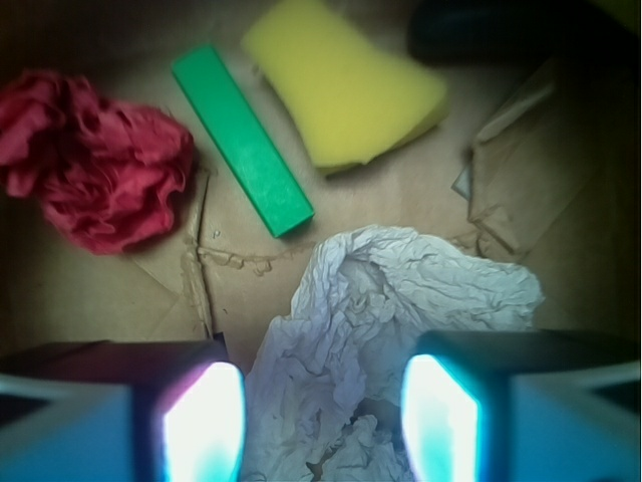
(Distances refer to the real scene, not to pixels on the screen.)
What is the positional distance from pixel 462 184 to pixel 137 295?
5.21 inches

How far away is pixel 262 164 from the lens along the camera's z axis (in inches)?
3.86

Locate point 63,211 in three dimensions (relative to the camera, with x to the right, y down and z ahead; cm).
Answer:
(-7.4, -1.1, 9.7)

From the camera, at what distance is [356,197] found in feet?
0.41

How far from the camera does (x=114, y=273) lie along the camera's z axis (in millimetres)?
129

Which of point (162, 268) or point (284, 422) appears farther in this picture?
point (162, 268)

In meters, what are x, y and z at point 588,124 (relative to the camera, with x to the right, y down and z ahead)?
(0.103, -0.044, 0.110)

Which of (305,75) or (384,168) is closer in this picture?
(305,75)

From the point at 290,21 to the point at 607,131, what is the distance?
0.12 metres

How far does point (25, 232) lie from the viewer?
0.13 meters

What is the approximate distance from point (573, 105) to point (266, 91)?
0.11 meters

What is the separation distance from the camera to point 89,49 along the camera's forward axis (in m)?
0.12

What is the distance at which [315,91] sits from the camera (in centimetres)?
9.9

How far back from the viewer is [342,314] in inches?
4.21

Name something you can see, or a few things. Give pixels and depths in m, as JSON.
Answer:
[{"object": "yellow sponge", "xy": [341, 90], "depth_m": 0.098}, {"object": "white paper", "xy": [381, 341], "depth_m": 0.106}, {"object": "green block", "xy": [241, 139], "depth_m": 0.098}, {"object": "crumpled red paper ball", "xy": [95, 161], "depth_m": 0.097}]

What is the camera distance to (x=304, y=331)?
4.20 inches

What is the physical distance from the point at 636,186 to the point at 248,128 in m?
0.14

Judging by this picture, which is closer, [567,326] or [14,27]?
[14,27]
